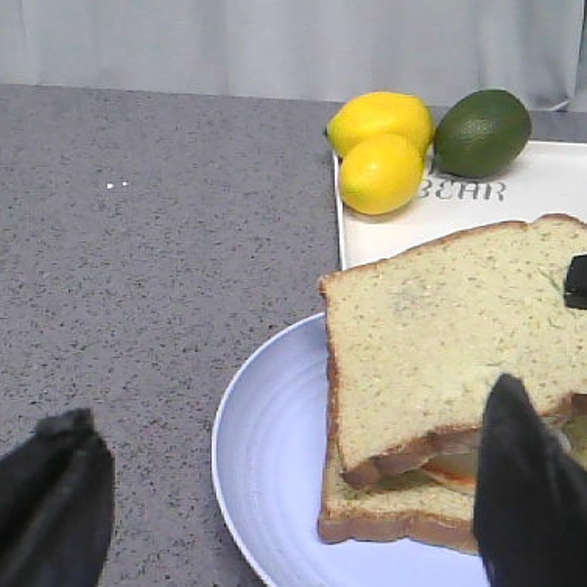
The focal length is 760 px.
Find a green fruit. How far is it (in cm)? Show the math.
Position in the image: (485, 131)
Edge pixels: (444, 172), (517, 98)
Apparent size = √((517 - 444)² + (172 - 98)²) = 104 px
Actual size ≈ 8.1 cm
Distance from the camera = focal length × actual size / apparent size = 760 × 8.1 / 104 = 59.2 cm
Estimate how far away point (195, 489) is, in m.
0.379
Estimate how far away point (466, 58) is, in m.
0.737
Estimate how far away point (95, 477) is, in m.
0.099
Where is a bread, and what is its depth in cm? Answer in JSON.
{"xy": [428, 321], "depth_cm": 35.9}
